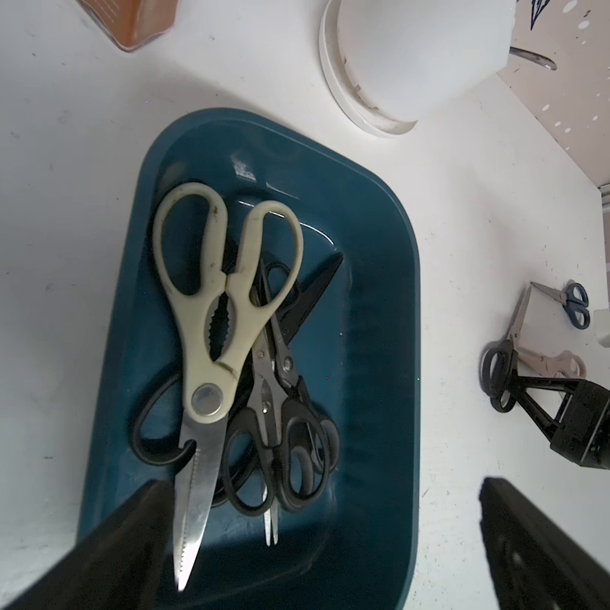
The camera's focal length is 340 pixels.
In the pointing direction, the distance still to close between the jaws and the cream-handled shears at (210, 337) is 4.1 in.
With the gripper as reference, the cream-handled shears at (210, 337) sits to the left.
